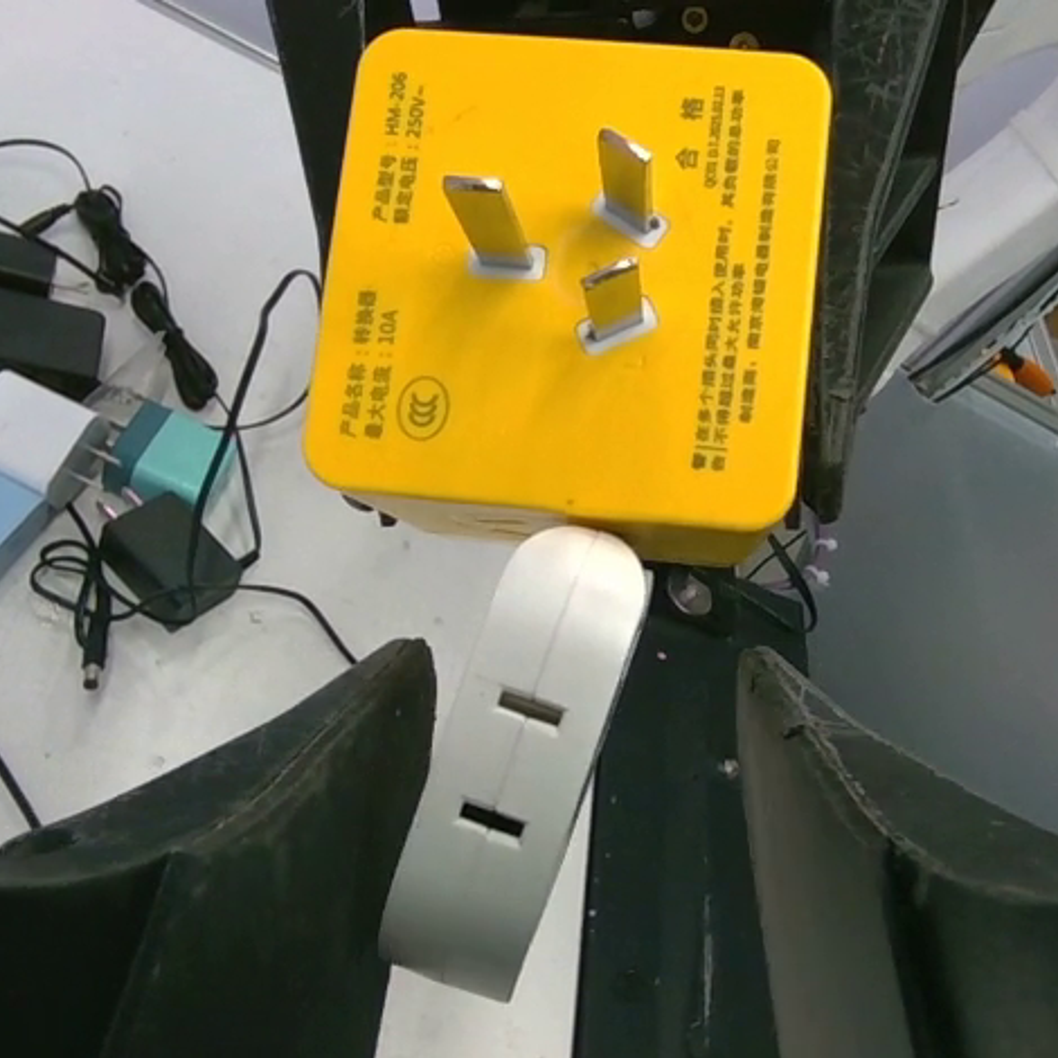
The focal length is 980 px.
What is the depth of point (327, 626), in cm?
45.0
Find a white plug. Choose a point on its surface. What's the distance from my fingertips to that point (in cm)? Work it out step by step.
Where the fingertips would meet: at (582, 663), depth ≈ 14.9 cm
White plug: at (28, 433), depth ≈ 39.5 cm
Ahead = object depth - fingertip depth = 39.5 - 14.9 = 24.6 cm
Right of the fingertips ≈ -23.5 cm
Down from the fingertips ≈ -6.5 cm
Distance = sqrt(ahead^2 + right^2 + down^2) = sqrt(24.6^2 + (-23.5)^2 + (-6.5)^2) = 34.6 cm
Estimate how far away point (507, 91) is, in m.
0.118
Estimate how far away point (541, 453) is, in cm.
11.4
